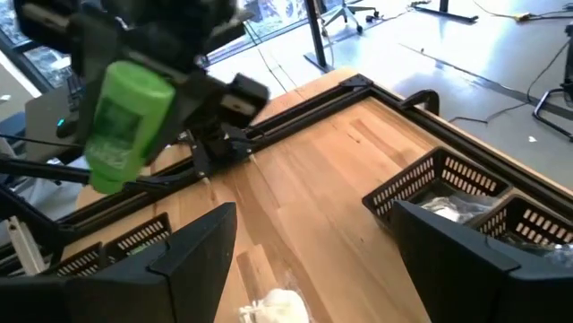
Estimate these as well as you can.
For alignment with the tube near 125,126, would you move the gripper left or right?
Left

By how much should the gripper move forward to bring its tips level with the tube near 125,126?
8.1 centimeters

